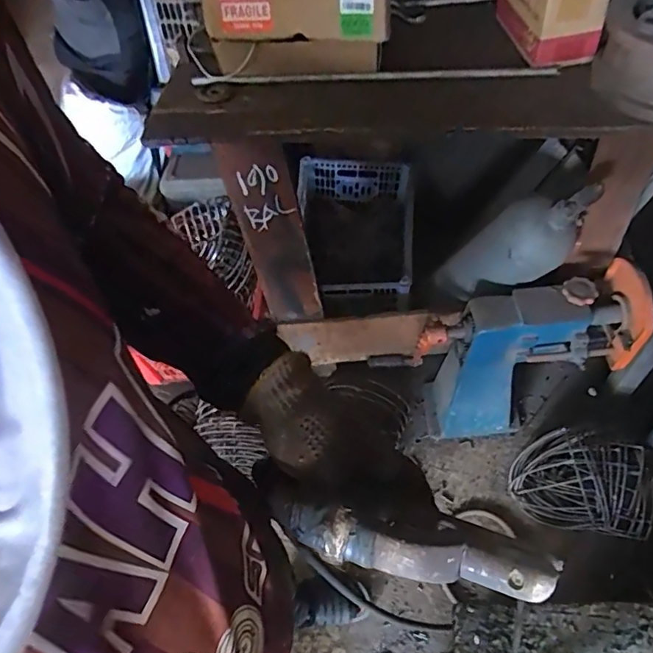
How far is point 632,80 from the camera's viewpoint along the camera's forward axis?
2.550 ft

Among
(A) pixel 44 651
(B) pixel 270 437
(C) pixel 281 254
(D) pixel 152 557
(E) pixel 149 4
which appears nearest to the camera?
(A) pixel 44 651

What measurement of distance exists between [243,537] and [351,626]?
93.7 centimetres

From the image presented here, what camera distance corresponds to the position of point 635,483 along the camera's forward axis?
1.076 metres

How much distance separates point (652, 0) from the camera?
74.2 cm

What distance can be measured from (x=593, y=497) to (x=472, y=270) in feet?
1.877

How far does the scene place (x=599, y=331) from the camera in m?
1.067

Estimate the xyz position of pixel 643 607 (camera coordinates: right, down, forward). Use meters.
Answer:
(0.210, 0.187, 0.310)

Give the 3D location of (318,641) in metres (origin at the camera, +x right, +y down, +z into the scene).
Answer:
(-0.018, 0.675, 1.057)

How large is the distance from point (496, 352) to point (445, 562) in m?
0.869

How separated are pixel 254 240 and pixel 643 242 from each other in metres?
0.942

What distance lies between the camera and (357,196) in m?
1.524

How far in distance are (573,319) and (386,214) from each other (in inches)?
27.68

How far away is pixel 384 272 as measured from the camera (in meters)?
1.434

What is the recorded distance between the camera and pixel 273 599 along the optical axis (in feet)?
0.985

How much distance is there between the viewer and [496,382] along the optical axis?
116.3 cm

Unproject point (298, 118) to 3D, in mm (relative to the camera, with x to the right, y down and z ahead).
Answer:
(-40, -336, 913)

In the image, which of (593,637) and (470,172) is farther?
(470,172)

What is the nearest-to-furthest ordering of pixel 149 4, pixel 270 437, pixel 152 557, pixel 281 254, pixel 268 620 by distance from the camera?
pixel 152 557
pixel 268 620
pixel 270 437
pixel 281 254
pixel 149 4

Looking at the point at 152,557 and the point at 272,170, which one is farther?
the point at 272,170

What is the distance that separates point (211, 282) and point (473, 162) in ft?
3.675

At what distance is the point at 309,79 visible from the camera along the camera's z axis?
90.5 cm

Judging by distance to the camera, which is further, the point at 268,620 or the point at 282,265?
the point at 282,265
